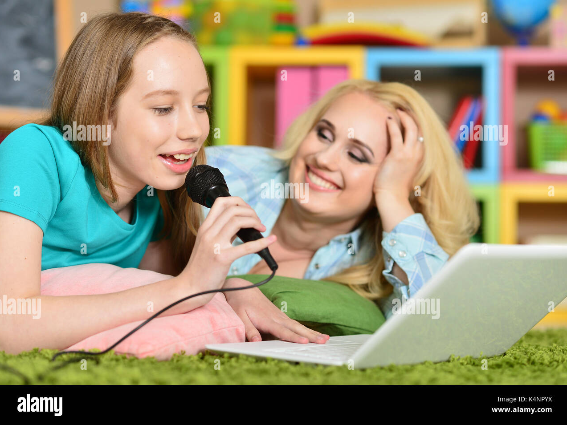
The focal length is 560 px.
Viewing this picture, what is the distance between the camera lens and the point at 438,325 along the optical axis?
2.36ft

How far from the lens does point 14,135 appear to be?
0.93 metres

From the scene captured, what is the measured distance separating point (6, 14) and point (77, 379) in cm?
200

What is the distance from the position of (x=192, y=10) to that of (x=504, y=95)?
52.2 inches

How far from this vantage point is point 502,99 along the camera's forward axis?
225 centimetres

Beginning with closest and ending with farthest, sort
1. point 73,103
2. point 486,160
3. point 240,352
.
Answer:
point 240,352 < point 73,103 < point 486,160

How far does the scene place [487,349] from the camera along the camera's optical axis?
2.76 ft

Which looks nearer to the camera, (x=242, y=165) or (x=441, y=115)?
(x=242, y=165)

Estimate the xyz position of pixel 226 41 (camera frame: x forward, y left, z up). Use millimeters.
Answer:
(2323, 236, 709)

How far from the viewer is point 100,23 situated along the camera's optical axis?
40.6 inches

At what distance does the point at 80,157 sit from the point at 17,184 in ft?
0.55

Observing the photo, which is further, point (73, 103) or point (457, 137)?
point (457, 137)

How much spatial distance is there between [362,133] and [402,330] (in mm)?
856

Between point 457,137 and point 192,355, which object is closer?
point 192,355

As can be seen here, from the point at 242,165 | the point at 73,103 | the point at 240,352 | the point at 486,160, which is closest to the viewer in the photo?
the point at 240,352

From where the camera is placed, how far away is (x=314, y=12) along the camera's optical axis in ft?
8.84

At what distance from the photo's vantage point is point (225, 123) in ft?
7.46

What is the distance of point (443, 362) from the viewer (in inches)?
31.2

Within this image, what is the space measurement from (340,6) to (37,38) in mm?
1227

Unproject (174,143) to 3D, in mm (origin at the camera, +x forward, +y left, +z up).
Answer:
(995, 193, 122)

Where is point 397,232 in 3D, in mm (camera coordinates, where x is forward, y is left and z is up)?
(1385, -280, -51)

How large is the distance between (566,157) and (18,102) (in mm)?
2163

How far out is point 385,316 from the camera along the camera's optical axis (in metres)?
1.34
